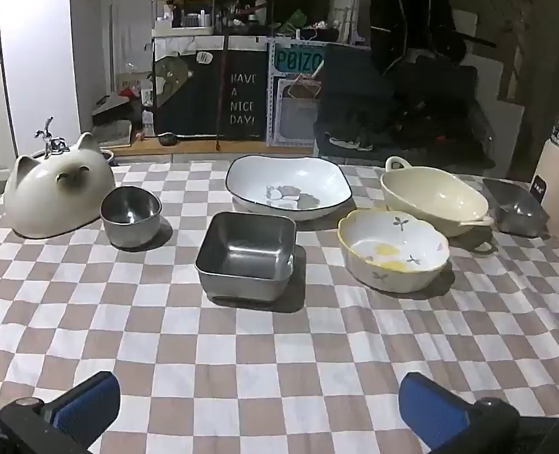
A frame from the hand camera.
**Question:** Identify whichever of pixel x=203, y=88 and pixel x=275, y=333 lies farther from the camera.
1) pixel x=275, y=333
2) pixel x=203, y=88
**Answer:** 2)

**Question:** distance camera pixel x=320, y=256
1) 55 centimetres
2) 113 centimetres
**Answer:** 1)

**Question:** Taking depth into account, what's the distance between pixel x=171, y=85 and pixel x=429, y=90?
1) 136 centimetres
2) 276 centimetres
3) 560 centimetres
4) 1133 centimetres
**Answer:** 1)

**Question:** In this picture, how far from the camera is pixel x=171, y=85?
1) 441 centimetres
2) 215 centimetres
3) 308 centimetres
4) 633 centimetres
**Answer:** 2)

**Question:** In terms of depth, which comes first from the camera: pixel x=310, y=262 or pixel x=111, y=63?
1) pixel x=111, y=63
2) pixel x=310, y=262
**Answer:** 2)

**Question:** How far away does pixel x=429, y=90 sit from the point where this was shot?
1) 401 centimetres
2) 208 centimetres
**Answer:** 2)

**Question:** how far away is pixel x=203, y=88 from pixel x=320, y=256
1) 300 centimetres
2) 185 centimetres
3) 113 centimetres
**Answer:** 2)

